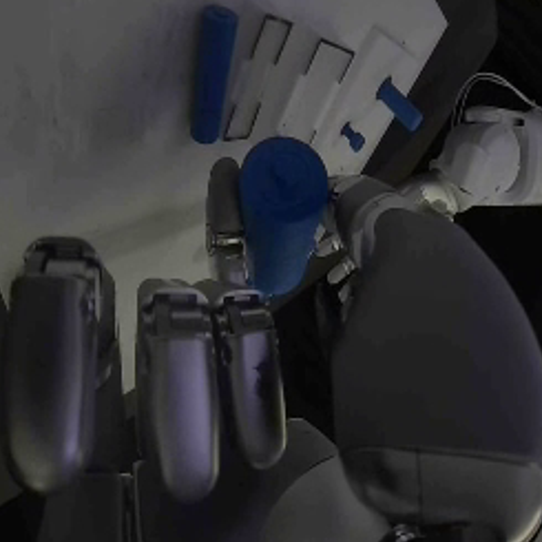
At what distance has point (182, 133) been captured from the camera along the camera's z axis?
13.6cm

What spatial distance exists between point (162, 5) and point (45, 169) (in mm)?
67

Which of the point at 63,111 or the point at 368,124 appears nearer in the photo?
the point at 63,111

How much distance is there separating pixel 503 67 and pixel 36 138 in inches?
53.58

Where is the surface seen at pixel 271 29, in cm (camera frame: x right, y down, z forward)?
(-0.1, -8.4, 11.3)

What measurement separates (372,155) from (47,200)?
1.137 ft

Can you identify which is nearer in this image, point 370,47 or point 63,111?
point 63,111

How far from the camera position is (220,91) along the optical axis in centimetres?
11.9

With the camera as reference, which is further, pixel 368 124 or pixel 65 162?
pixel 368 124

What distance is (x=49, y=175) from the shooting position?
9.8 cm

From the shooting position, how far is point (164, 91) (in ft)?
0.372

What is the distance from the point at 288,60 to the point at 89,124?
0.094 meters

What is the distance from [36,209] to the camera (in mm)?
102

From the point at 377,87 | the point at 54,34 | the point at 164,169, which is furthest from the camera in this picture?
the point at 377,87

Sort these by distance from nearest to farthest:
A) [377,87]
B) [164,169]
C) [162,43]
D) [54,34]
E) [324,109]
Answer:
1. [54,34]
2. [162,43]
3. [164,169]
4. [324,109]
5. [377,87]

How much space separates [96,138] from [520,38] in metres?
1.440

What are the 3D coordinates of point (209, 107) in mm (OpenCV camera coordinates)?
(-28, -58, 122)

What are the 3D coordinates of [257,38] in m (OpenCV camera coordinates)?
(-0.006, -0.079, 0.112)

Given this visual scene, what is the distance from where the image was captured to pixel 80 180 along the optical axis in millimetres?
111

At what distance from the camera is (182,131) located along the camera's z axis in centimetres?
13.5

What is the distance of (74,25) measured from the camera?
7.1cm

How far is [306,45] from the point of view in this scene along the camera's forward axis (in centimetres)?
12.8

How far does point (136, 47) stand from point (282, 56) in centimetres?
6.8
